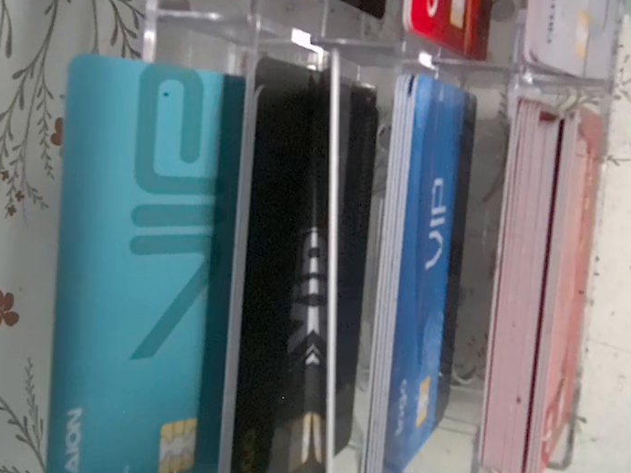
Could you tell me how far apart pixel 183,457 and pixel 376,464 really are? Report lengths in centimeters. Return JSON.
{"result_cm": 4.2}

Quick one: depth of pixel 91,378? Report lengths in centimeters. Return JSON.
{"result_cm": 12.4}

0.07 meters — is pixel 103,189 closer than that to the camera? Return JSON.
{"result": false}

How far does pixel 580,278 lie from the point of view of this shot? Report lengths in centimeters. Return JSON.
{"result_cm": 17.3}

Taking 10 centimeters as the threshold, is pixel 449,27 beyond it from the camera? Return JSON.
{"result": true}

